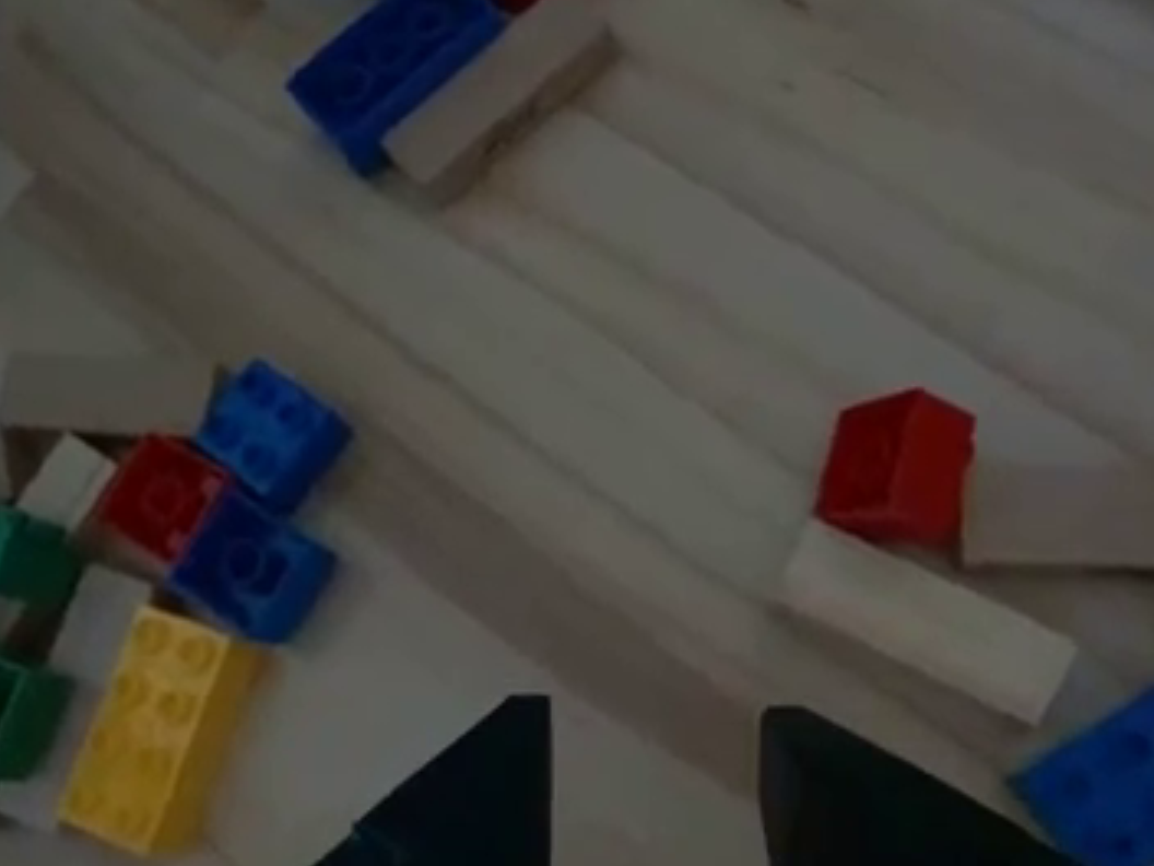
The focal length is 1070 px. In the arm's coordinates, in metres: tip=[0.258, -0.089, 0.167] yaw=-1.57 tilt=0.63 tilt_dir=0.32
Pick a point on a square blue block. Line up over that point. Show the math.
Square blue block: at (277, 434)
Spot straight below the gripper: (766, 785)
Error right in the image ≈ -0.134 m
Error up in the image ≈ 0.100 m
Image right, in the arm's axes = (cos(yaw), sin(yaw)) = (cos(-1.57), sin(-1.57)) = (0.001, -1.000)
Image up, in the arm's axes = (-sin(yaw), cos(yaw)) = (1.000, 0.001)
Move = error right × image right + error up × image up = -0.134 × (0.001, -1.000) + 0.100 × (1.000, 0.001) = (0.100, 0.134) m
New position = tip + move = (0.258, -0.089) + (0.100, 0.134) = (0.358, 0.045) m
Distance to move = √(0.100² + 0.134²) = 0.167 m
Lined up before moving (within 0.02 m)? 0.167 ≥ 0.02, so no
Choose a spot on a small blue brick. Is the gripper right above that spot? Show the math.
Small blue brick: at (254, 569)
Spot straight below the gripper: (766, 785)
Error right in the image ≈ -0.138 m
Error up in the image ≈ 0.060 m
Image right, in the arm's axes = (cos(yaw), sin(yaw)) = (cos(-1.57), sin(-1.57)) = (0.001, -1.000)
Image up, in the arm's axes = (-sin(yaw), cos(yaw)) = (1.000, 0.001)
Move = error right × image right + error up × image up = -0.138 × (0.001, -1.000) + 0.060 × (1.000, 0.001) = (0.060, 0.138) m
New position = tip + move = (0.258, -0.089) + (0.060, 0.138) = (0.318, 0.049) m
Distance to move = √(0.060² + 0.138²) = 0.150 m
Lined up (within 0.02 m)? 0.150 ≥ 0.02, so no
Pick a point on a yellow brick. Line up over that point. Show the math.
Yellow brick: at (181, 680)
Spot straight below the gripper: (766, 785)
Error right in the image ≈ -0.157 m
Error up in the image ≈ 0.029 m
Image right, in the arm's axes = (cos(yaw), sin(yaw)) = (cos(-1.57), sin(-1.57)) = (0.001, -1.000)
Image up, in the arm's axes = (-sin(yaw), cos(yaw)) = (1.000, 0.001)
Move = error right × image right + error up × image up = -0.157 × (0.001, -1.000) + 0.029 × (1.000, 0.001) = (0.029, 0.157) m
New position = tip + move = (0.258, -0.089) + (0.029, 0.157) = (0.287, 0.068) m
Distance to move = √(0.029² + 0.157²) = 0.160 m
Lined up before moving (within 0.02 m)? 0.160 ≥ 0.02, so no
